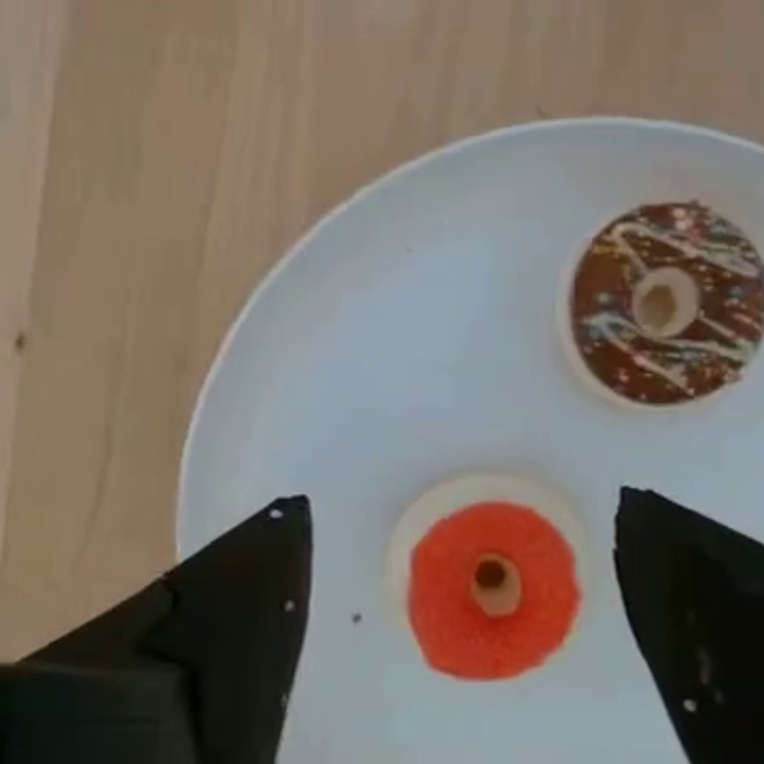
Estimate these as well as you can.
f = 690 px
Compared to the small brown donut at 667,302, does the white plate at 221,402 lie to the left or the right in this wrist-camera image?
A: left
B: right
A
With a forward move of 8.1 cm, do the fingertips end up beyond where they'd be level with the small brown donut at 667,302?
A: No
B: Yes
B
